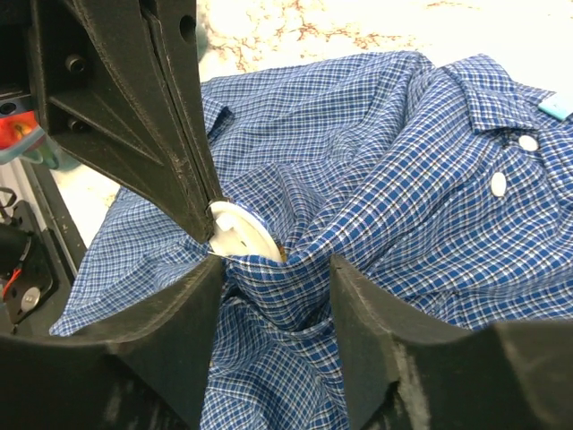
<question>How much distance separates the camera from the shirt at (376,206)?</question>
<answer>It's 16.5 cm away.</answer>
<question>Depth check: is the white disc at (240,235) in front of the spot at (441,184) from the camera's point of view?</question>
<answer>yes</answer>
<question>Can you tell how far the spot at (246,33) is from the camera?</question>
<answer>Depth: 48.1 cm.</answer>
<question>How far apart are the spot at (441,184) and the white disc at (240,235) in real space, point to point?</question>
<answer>Close to 10.6 cm.</answer>
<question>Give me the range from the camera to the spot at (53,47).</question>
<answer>11.6 cm from the camera.</answer>
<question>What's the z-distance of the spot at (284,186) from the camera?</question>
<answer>30.7 cm or so.</answer>
